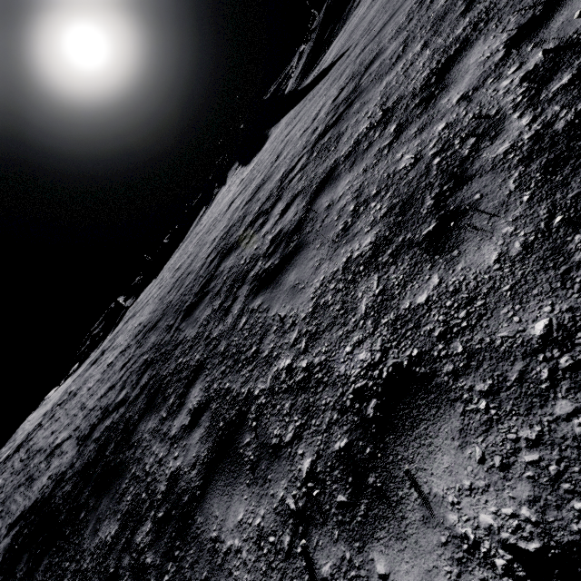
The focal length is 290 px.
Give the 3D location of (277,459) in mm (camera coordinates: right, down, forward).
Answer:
(-113, 1455, 2496)

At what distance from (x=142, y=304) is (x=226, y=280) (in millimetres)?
17523

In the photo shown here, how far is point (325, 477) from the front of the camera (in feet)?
6.64

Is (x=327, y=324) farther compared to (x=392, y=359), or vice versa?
(x=327, y=324)

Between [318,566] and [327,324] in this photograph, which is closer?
[318,566]

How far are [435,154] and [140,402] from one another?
25.4 feet

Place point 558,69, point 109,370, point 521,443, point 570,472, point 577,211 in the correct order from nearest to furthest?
point 570,472 < point 521,443 < point 577,211 < point 558,69 < point 109,370

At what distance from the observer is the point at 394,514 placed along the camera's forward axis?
157 cm

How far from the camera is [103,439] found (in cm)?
792

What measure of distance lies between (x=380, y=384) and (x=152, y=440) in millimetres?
4958

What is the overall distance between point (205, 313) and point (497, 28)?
649 centimetres

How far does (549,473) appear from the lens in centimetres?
119

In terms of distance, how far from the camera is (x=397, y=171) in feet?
10.8

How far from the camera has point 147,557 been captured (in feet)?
11.2

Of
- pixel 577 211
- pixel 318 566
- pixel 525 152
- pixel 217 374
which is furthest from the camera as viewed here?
pixel 217 374

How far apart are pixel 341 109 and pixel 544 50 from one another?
16.0 feet

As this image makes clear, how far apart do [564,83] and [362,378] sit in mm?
2576

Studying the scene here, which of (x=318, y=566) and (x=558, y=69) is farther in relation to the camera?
(x=558, y=69)

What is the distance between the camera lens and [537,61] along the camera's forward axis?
2.41 meters

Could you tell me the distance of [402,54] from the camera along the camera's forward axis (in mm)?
5262

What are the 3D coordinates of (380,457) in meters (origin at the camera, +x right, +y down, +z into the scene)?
(0.55, 1.01, 1.77)

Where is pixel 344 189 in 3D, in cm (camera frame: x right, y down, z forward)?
(78, -146, 420)

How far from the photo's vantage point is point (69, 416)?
15.1 metres
